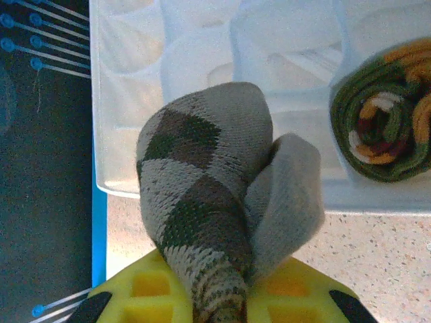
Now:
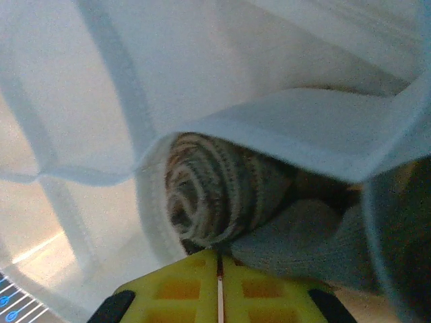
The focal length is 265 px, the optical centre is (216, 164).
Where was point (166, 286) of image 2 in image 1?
on the gripper
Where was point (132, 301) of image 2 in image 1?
on the gripper
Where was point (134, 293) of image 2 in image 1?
on the gripper
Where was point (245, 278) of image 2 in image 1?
on the gripper
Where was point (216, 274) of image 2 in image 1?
on the gripper
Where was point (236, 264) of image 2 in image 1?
on the gripper
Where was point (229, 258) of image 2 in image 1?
on the gripper
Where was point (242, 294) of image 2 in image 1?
on the gripper
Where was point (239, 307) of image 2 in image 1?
on the gripper
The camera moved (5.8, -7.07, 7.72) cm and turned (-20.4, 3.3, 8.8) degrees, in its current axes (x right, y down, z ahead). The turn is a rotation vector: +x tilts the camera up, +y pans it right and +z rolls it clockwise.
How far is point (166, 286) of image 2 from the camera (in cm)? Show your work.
Match in image 1: it moves with the camera, so can't triangulate
Estimated depth: about 6.8 cm
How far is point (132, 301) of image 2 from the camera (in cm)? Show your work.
Match in image 1: it moves with the camera, so can't triangulate
Estimated depth: about 5.9 cm
